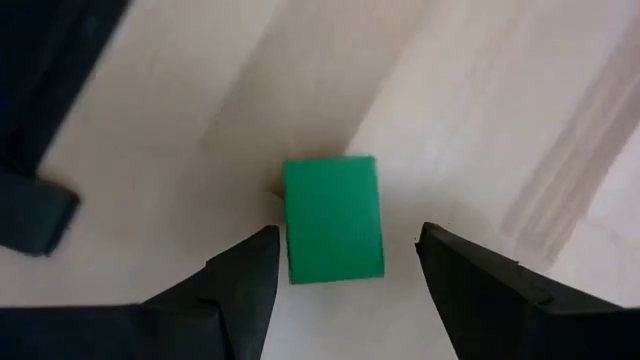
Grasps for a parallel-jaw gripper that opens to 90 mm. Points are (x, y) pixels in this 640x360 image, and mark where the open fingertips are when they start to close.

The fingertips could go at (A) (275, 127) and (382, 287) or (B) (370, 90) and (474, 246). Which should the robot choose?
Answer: A

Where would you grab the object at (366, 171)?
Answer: [[253, 215], [402, 206]]

